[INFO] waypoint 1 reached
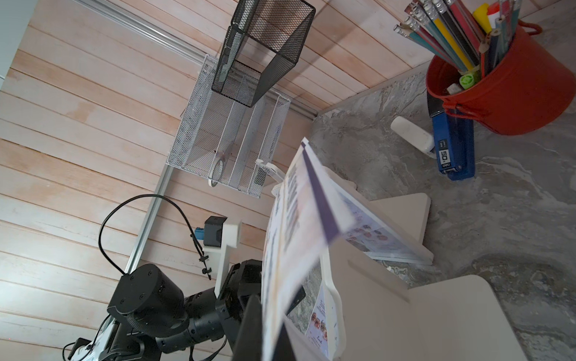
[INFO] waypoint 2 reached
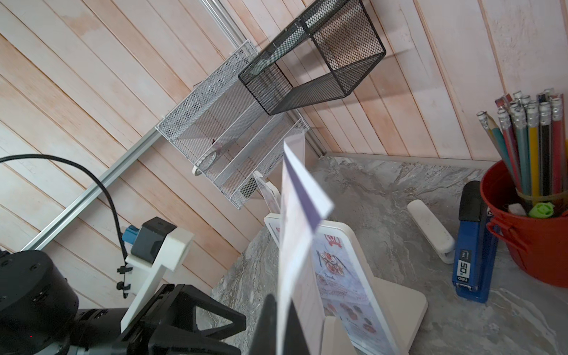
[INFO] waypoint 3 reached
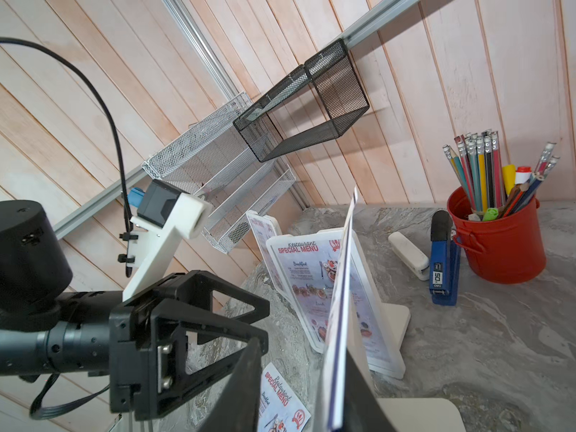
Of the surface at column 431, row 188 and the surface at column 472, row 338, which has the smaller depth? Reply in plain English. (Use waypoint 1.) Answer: Between the surface at column 431, row 188 and the surface at column 472, row 338, the one that comes first in depth is the surface at column 472, row 338.
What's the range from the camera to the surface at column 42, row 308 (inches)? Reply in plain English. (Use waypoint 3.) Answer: The surface at column 42, row 308 sits 7.2 inches from the camera.
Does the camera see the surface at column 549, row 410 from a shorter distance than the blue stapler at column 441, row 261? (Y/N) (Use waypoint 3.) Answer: Y
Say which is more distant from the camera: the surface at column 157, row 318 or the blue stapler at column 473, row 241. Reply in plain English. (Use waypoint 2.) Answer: Looking at the surface at column 157, row 318 and the blue stapler at column 473, row 241, the one further back is the blue stapler at column 473, row 241.
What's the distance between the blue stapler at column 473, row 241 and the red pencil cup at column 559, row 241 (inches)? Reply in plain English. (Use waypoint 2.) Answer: The straight-line distance between the blue stapler at column 473, row 241 and the red pencil cup at column 559, row 241 is 3.6 inches.
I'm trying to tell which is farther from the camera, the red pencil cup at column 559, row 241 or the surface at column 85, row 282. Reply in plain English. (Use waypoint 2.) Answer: Out of the red pencil cup at column 559, row 241 and the surface at column 85, row 282, the one further from the camera is the surface at column 85, row 282.
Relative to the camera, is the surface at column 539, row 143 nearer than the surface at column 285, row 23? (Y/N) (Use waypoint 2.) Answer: Y
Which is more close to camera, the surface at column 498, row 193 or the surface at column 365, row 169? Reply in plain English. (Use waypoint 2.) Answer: Of the two, the surface at column 498, row 193 and the surface at column 365, row 169, the one nearest the camera is the surface at column 498, row 193.
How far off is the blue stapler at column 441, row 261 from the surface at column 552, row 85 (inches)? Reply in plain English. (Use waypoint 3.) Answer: The actual distance between the surface at column 552, row 85 and the blue stapler at column 441, row 261 is close to 11.0 inches.
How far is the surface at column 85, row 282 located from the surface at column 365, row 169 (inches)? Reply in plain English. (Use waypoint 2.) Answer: A string stretched from the surface at column 85, row 282 to the surface at column 365, row 169 would measure 32.8 inches.
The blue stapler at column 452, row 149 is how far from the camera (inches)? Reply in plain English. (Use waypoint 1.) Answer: The blue stapler at column 452, row 149 has a depth from the camera of 14.9 inches.
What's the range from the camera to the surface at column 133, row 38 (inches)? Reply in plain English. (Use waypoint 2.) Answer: Along the camera's viewing axis, the surface at column 133, row 38 is 25.4 inches out.
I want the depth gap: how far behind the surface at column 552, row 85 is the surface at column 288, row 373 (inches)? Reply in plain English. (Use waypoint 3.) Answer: The depth of the surface at column 288, row 373 exceeds that of the surface at column 552, row 85 by 5.1 inches.
